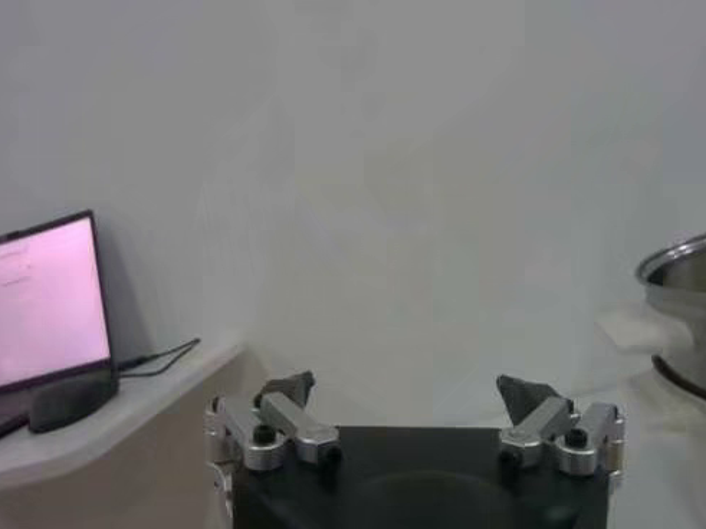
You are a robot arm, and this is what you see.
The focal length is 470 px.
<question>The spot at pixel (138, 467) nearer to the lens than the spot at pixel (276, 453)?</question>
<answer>nope</answer>
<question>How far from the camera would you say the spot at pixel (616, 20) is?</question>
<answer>approximately 57.9 cm</answer>
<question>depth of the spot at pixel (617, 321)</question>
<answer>approximately 34.0 cm</answer>
